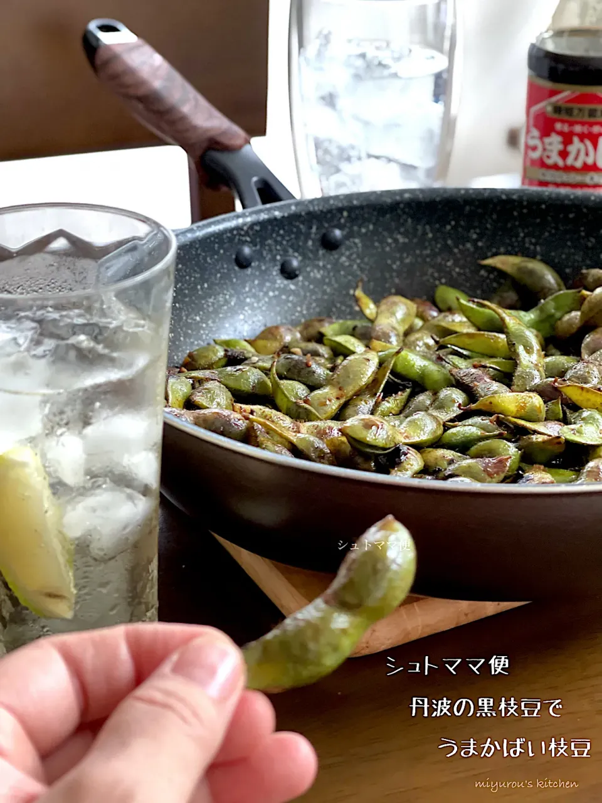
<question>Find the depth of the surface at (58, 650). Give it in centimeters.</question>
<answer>About 43.2 cm.</answer>
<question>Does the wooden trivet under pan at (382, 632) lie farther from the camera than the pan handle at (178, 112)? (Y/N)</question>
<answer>N.</answer>
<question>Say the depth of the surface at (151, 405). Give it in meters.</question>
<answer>About 0.489 m.</answer>
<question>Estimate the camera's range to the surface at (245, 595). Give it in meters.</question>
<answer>About 0.586 m.</answer>
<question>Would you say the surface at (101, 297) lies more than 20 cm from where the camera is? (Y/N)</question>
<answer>Y.</answer>
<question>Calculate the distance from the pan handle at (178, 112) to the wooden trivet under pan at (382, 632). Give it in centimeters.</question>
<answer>About 38.5 cm.</answer>
